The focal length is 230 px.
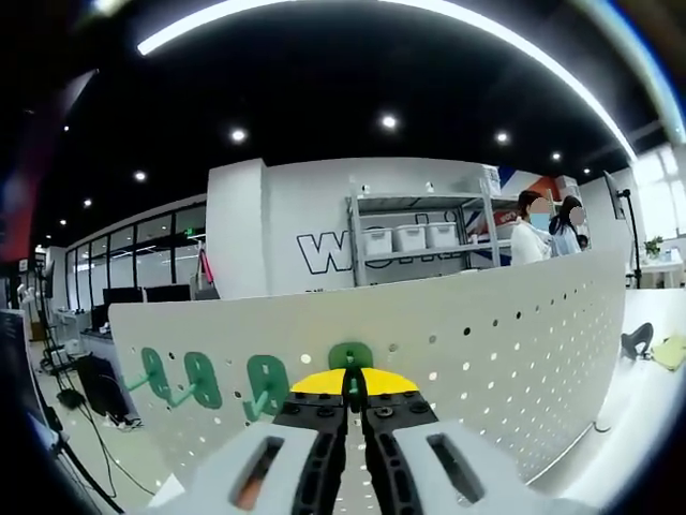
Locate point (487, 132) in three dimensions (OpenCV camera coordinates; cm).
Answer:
(195.0, -182.9, 236.2)

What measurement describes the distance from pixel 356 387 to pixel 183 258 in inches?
147.35

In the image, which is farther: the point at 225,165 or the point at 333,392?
the point at 225,165

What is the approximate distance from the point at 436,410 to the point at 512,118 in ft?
11.54

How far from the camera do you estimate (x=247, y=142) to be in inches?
92.54

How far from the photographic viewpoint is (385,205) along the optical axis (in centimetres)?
231.2

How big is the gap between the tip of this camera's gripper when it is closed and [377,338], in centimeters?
2.0

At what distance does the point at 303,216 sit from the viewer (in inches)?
100.60

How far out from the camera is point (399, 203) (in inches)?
89.61

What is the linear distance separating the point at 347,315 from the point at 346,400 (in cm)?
4.8

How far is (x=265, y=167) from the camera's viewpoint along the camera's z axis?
8.057 feet

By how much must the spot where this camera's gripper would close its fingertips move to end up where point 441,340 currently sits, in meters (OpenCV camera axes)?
(0.060, -0.002, 0.003)

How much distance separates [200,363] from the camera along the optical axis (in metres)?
0.12

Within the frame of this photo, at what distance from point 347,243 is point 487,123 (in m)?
2.52

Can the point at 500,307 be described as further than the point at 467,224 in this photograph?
No

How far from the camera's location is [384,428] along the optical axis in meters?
0.06

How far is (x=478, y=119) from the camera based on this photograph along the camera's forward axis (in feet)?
7.08

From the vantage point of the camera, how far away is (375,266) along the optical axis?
8.479 feet

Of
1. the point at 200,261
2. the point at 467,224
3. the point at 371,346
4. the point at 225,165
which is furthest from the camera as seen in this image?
the point at 467,224

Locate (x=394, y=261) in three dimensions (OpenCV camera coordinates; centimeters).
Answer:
(53.8, -1.4, 260.4)

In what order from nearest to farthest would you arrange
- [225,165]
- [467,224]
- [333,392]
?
[333,392] → [225,165] → [467,224]

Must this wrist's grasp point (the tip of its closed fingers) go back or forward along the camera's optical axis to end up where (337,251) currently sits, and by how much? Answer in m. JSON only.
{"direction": "forward", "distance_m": 2.437}

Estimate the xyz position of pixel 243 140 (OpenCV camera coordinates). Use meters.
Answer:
(-1.295, -1.510, 2.286)

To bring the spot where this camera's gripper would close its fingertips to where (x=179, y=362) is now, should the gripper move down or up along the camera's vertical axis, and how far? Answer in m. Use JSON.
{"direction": "down", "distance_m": 0.019}

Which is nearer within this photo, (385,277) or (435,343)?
(435,343)

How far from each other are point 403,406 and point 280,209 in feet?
8.81

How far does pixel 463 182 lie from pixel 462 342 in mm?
3109
